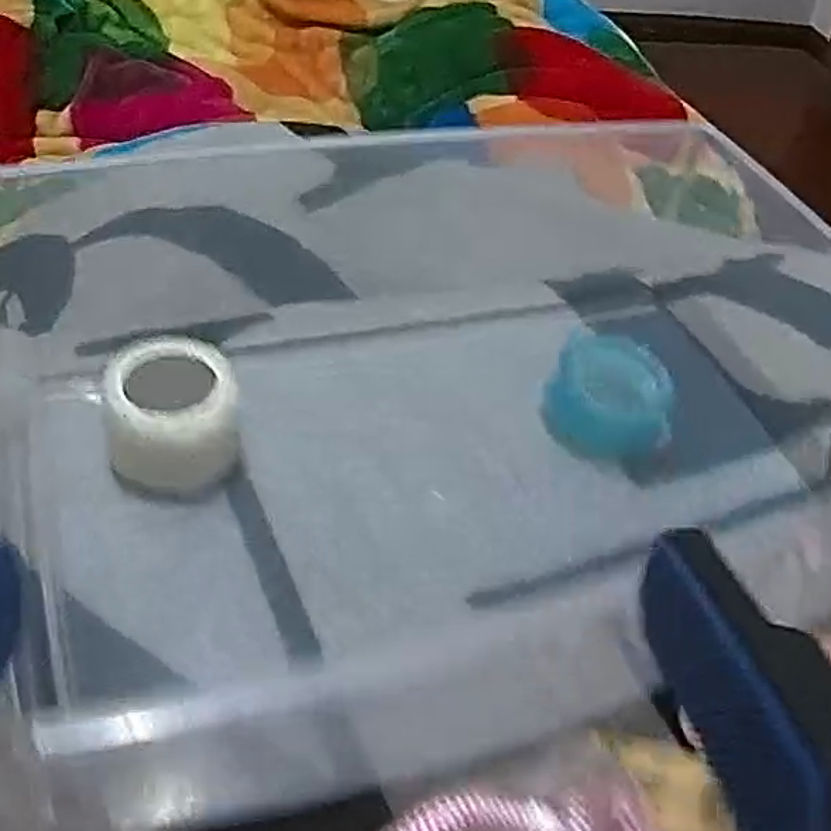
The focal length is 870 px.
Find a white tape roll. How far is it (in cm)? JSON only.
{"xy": [172, 414], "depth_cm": 23.4}
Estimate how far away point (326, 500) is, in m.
0.236
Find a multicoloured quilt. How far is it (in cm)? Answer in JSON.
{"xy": [109, 33], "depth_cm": 68.5}
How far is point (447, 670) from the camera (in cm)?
12.9
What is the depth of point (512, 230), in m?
0.289
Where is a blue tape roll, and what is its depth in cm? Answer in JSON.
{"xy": [610, 395], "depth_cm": 25.6}
